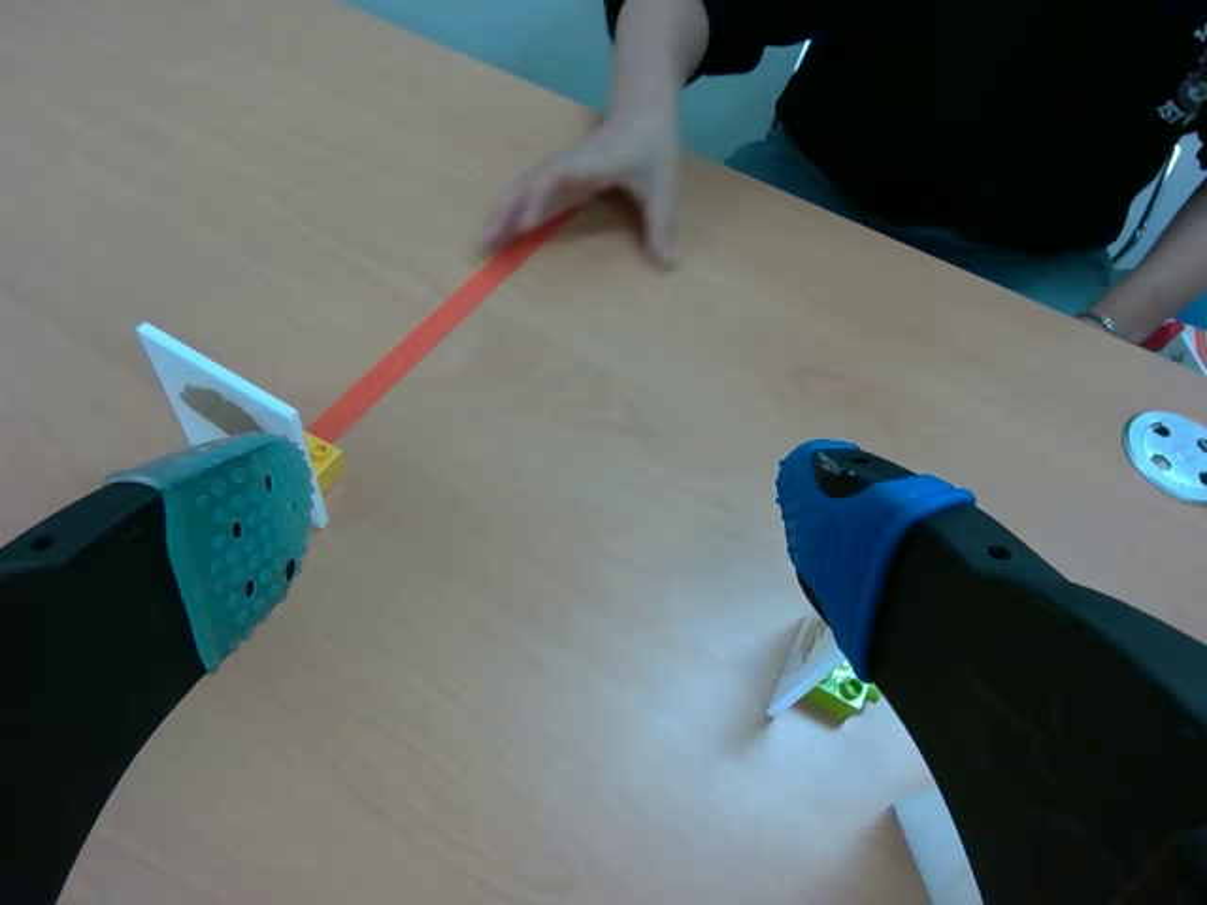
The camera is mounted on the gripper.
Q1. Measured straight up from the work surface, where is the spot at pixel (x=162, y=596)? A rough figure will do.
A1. It's 272 mm up.

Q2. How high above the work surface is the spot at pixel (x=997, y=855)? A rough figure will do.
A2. It's 282 mm up.

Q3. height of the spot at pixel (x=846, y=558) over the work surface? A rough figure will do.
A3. Its height is 274 mm.

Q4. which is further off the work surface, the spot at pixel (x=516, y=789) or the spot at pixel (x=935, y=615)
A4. It's the spot at pixel (x=935, y=615).

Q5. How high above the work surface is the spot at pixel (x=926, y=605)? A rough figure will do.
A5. Its height is 286 mm.

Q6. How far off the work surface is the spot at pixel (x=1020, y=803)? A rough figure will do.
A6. It's 289 mm up.

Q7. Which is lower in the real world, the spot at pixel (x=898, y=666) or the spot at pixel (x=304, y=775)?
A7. It's the spot at pixel (x=304, y=775).

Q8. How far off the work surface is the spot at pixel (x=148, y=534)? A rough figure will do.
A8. Its height is 280 mm.

